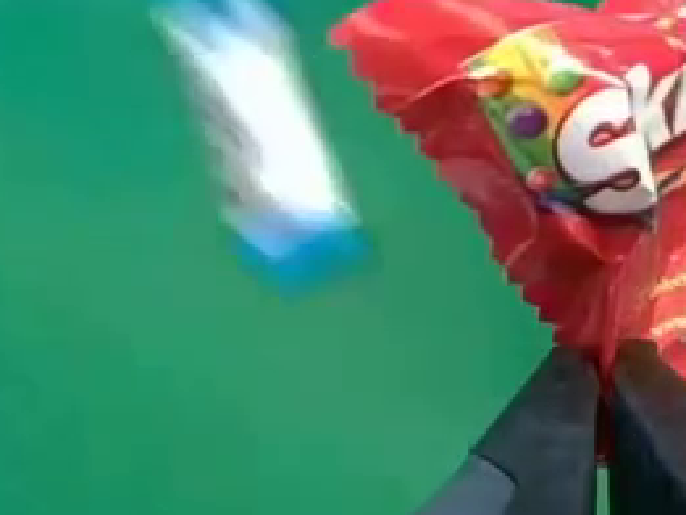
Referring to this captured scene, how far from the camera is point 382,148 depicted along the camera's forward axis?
268 mm

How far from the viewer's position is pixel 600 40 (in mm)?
102

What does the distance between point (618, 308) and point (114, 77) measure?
23.0 centimetres

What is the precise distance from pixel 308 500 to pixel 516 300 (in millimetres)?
88

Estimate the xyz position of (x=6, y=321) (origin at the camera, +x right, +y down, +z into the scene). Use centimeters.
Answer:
(-10.6, 2.0, 30.5)

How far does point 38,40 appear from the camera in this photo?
307 mm

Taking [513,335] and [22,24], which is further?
[22,24]

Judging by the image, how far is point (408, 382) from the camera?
0.861ft

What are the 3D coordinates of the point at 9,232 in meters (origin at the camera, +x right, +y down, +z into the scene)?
(-0.106, -0.009, 0.307)

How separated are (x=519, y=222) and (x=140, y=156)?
206 mm

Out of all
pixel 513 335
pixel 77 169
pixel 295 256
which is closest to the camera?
pixel 513 335

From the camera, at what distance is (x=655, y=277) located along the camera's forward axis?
0.353 ft

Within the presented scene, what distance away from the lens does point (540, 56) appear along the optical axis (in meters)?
0.101

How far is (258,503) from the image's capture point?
27.6 centimetres

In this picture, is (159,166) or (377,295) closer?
(377,295)

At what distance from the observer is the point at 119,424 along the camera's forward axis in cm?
29.1

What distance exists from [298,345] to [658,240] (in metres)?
0.179
